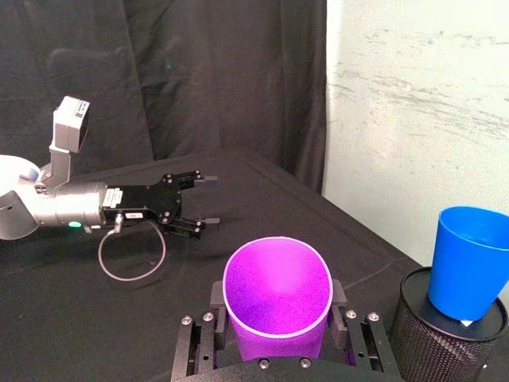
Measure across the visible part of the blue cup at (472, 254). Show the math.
Actual size ≈ 9.4 cm
Edge pixels: (463, 319), (479, 208)
Apparent size = √((479 - 463)² + (319 - 208)²) = 112 px
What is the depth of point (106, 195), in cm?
40.7
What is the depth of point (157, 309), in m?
0.398
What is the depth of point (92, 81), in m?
0.698
